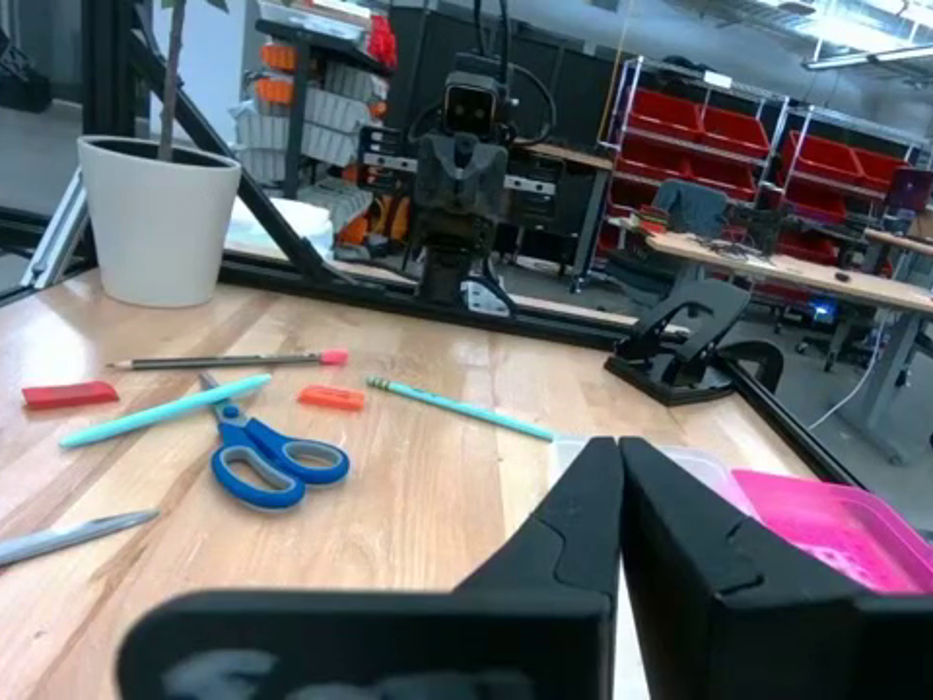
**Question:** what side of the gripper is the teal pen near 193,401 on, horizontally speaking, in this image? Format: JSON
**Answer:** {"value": "left"}

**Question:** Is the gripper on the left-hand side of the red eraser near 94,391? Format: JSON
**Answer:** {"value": false}

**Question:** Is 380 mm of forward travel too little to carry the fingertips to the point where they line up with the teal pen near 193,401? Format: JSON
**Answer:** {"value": false}

